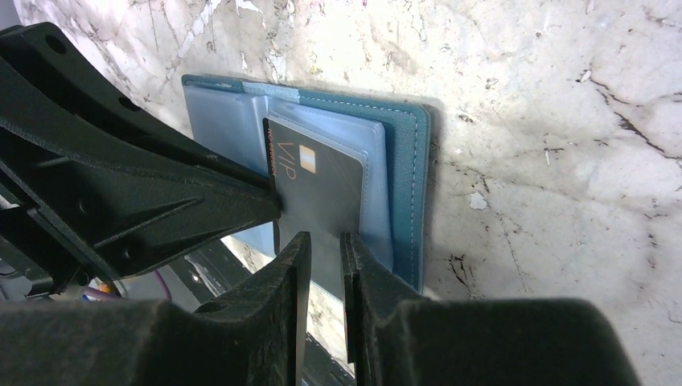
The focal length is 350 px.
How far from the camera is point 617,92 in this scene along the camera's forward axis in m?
0.079

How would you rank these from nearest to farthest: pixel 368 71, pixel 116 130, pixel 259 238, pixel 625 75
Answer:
pixel 625 75
pixel 368 71
pixel 116 130
pixel 259 238

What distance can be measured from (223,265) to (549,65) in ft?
0.883

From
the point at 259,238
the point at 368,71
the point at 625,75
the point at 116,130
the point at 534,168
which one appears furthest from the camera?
the point at 259,238

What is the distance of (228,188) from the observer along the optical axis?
0.513 feet

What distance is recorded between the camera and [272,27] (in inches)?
5.78

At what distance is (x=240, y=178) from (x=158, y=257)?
5.4 cm

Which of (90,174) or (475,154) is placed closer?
(475,154)

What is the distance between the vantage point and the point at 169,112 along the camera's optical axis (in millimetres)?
249

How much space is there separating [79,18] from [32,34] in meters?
0.228

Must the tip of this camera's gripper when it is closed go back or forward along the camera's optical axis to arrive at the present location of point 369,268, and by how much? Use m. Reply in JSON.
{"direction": "back", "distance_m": 0.048}

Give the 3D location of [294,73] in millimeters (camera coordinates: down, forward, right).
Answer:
(-52, 148, -21)

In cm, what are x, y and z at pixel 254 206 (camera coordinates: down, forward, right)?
(0.5, 16.5, -4.2)

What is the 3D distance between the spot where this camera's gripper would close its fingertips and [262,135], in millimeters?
58

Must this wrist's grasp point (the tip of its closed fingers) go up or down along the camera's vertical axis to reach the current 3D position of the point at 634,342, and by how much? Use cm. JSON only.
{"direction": "down", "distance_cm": 2.3}

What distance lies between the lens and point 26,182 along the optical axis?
0.123 metres

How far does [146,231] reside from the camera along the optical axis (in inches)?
6.35

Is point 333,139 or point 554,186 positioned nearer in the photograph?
point 554,186

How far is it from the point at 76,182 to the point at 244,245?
120mm

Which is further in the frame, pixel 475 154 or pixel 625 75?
pixel 475 154

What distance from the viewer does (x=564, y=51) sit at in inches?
3.27

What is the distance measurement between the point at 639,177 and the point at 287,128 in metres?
0.119

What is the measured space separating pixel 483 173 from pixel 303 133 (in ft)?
0.240

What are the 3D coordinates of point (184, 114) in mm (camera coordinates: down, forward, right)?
(-54, 233, -107)

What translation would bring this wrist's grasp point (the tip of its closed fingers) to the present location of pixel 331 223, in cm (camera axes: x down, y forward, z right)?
(-0.6, 0.6, 0.2)

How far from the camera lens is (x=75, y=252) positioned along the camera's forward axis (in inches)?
5.88

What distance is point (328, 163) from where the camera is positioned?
14.3 centimetres
